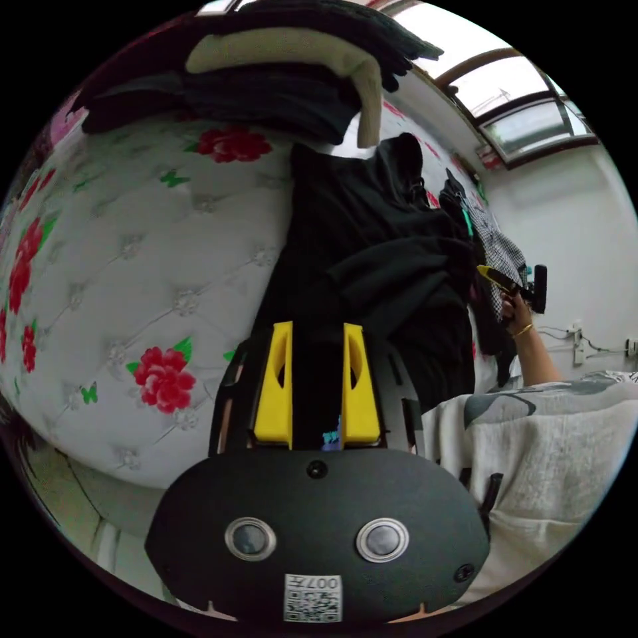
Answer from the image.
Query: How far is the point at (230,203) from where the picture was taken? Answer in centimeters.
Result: 24.5cm
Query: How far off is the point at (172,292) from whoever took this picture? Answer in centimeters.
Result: 20.2cm
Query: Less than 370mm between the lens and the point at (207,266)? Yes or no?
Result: yes
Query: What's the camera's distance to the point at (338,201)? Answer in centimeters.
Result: 28.3cm
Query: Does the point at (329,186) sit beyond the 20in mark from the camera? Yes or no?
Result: no
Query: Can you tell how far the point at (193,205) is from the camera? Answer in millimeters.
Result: 218mm
